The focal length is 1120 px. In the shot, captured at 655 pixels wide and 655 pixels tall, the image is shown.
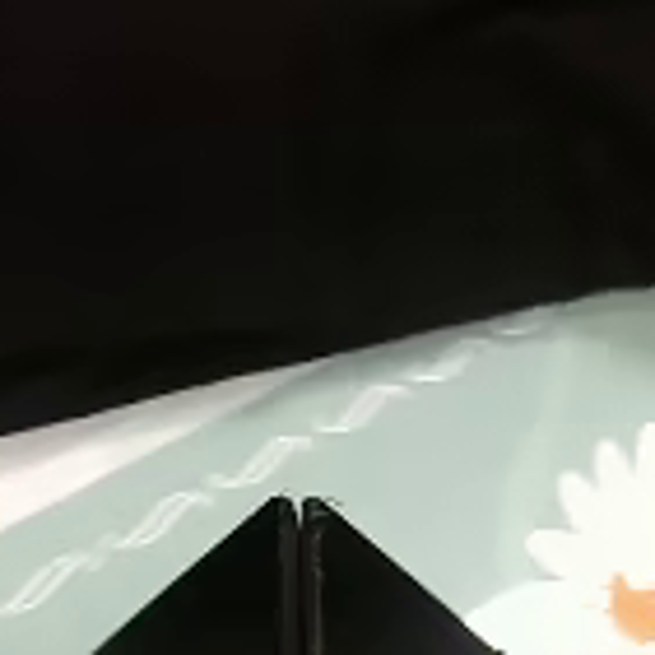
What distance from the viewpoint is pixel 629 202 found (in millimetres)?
385

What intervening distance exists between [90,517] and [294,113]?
127mm

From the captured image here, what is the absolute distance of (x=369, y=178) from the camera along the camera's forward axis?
0.335 meters

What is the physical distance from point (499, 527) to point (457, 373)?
5.4cm

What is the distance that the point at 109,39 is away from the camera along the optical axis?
292mm

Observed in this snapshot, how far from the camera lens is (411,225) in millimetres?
343

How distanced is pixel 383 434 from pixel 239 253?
0.241ft

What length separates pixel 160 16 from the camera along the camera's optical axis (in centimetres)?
29.9

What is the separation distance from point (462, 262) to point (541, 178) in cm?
4.2

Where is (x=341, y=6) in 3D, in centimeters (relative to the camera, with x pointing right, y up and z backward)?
(0.4, 9.3, -32.5)

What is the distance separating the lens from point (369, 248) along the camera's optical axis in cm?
33.6

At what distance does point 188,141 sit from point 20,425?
0.291ft

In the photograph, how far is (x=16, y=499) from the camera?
289 millimetres

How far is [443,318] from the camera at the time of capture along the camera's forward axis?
0.350m

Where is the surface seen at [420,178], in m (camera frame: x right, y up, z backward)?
(0.028, 0.046, -0.344)

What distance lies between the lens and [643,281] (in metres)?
0.390

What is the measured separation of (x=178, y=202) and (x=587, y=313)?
0.496 feet

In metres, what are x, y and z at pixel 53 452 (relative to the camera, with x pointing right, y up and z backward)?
(-0.073, -0.033, -0.294)
